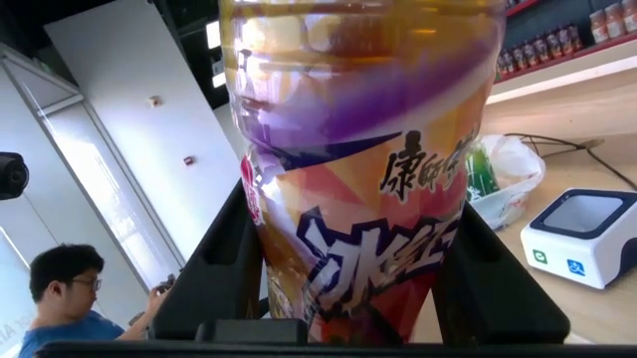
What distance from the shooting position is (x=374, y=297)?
8.3 cm

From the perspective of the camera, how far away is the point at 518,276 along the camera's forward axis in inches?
2.95

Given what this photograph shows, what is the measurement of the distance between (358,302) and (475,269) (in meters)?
0.03

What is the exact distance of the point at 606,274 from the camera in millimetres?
354

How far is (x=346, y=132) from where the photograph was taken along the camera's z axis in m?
0.06

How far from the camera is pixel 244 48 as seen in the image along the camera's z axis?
2.50 inches

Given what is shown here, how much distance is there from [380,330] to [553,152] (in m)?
0.81

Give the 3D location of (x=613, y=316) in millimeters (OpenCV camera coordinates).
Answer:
(292, 136, 323)

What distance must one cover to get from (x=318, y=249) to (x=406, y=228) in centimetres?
2.0

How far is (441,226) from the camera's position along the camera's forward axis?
7.7cm

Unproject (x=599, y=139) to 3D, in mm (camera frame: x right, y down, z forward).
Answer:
(581, -82, 671)

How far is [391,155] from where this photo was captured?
0.06m

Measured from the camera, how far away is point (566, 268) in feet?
1.23

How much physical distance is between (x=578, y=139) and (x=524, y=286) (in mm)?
840

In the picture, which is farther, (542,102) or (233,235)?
(542,102)

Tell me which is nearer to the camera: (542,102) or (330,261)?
(330,261)

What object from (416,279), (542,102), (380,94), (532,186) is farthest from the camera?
(542,102)

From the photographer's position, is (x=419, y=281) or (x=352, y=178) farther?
(x=419, y=281)

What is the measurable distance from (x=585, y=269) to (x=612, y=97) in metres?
0.46

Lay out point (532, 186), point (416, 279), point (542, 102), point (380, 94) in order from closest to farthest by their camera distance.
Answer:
point (380, 94) < point (416, 279) < point (532, 186) < point (542, 102)

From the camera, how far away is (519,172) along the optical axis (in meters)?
0.56

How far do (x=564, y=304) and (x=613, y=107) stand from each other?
1.618 feet

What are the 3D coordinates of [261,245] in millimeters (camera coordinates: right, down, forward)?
(-16, 19, 92)
